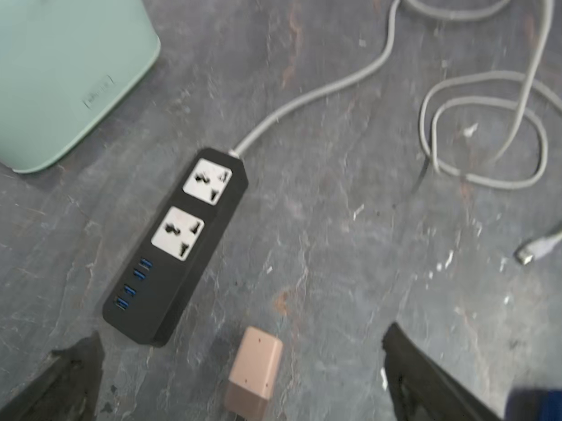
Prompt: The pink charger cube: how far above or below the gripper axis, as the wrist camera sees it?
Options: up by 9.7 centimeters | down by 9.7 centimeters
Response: down by 9.7 centimeters

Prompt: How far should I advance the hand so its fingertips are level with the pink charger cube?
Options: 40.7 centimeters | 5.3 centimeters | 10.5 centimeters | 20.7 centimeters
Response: 5.3 centimeters

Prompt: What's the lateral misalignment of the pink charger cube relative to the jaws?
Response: Right by 0.9 centimeters.

